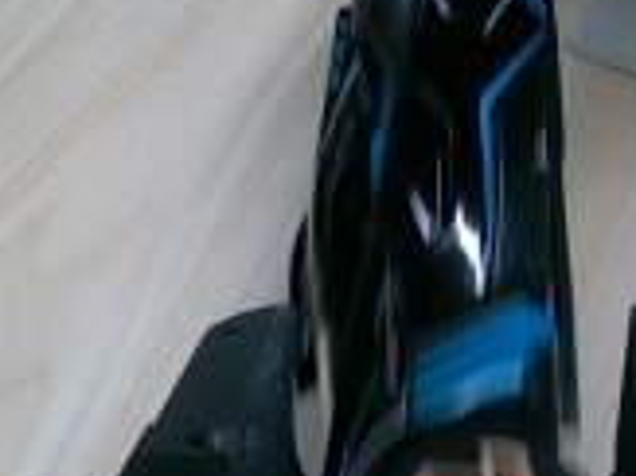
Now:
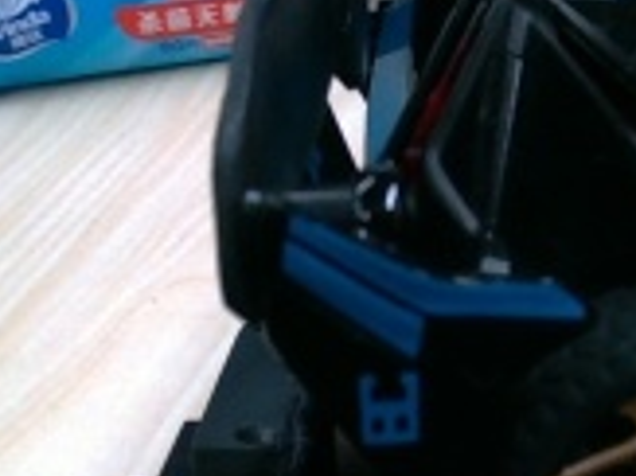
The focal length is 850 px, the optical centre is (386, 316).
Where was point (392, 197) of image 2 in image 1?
moved
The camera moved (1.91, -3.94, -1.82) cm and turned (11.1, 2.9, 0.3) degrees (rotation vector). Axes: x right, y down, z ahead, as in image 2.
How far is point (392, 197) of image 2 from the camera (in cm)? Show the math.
In image 1: it moved, so can't triangulate
Estimated depth: about 6.4 cm
